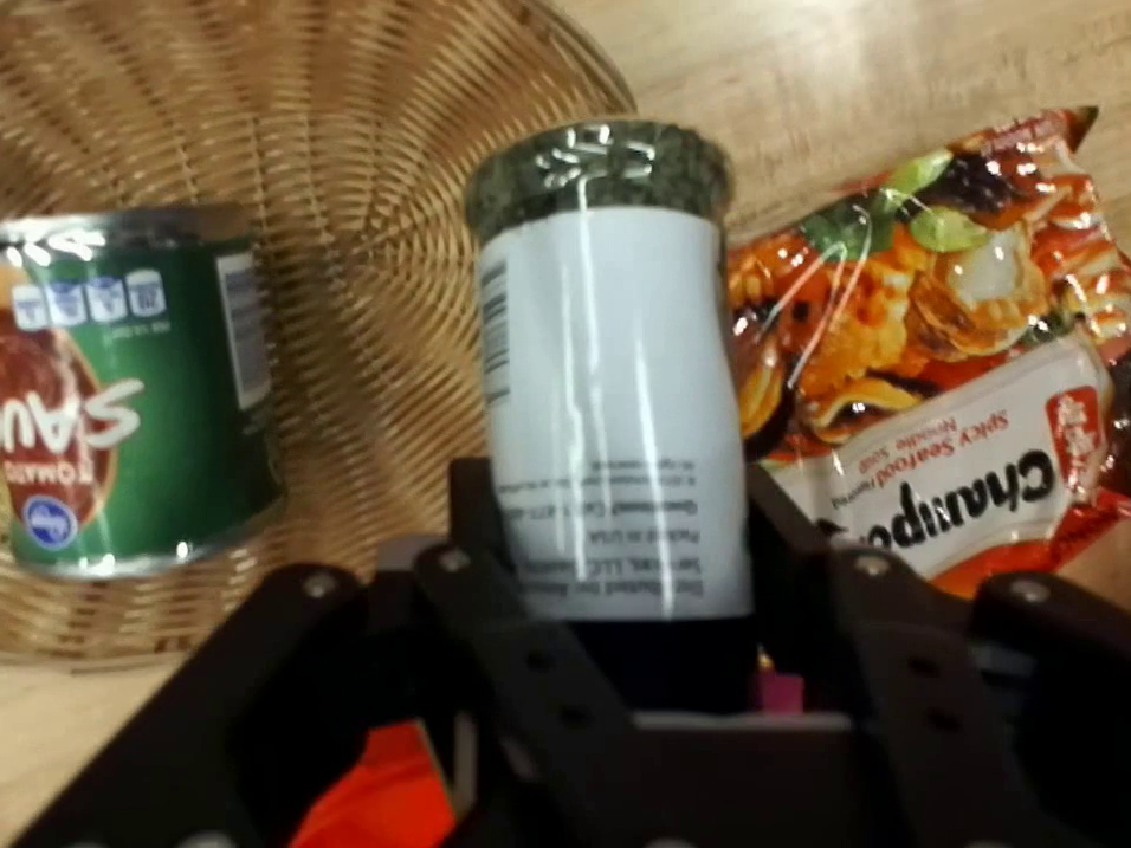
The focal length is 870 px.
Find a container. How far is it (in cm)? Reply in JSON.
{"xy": [613, 351], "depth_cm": 13.3}
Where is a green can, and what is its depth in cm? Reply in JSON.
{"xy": [180, 446], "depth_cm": 17.6}
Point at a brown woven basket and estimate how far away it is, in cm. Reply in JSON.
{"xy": [370, 127], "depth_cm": 23.4}
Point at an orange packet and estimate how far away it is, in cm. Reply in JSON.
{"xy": [986, 317], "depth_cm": 22.7}
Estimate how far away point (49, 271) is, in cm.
16.2
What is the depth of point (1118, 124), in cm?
26.1
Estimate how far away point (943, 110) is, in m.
0.254
